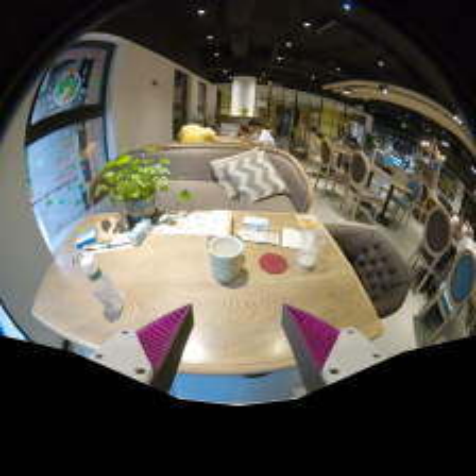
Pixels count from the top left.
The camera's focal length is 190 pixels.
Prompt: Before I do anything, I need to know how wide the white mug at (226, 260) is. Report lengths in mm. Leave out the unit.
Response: 78

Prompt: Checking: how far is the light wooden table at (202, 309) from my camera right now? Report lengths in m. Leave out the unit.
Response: 0.419

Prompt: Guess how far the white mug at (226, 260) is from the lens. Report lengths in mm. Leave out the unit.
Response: 435

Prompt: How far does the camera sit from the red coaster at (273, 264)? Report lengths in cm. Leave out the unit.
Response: 55.6

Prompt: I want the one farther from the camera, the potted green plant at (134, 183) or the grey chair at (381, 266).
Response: grey chair

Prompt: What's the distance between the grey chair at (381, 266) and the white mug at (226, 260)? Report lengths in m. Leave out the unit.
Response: 0.824

